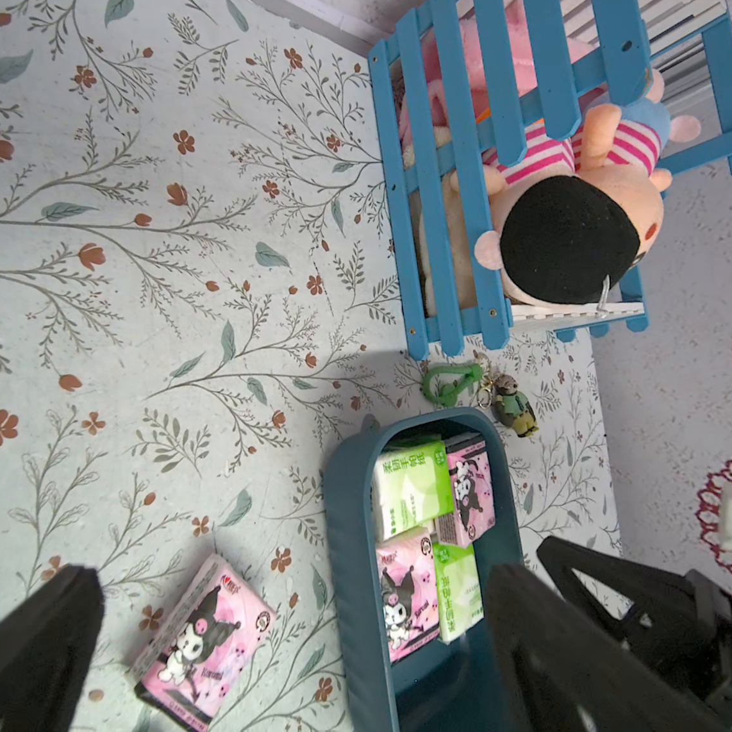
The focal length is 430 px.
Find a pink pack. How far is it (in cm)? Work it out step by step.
Location: (191, 663)
Edges: (167, 619), (244, 667)
Size in the image = √((244 − 167)² + (667 − 619)²) = 91 px
Real size ≈ 5.4 cm
Depth = focal length × real size ÷ size in the image = 430 × 5.4 ÷ 91 = 25.5 cm
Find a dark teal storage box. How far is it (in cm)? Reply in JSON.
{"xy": [439, 690], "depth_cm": 36.9}
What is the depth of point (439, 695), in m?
0.365
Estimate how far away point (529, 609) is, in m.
0.076
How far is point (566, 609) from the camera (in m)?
0.074
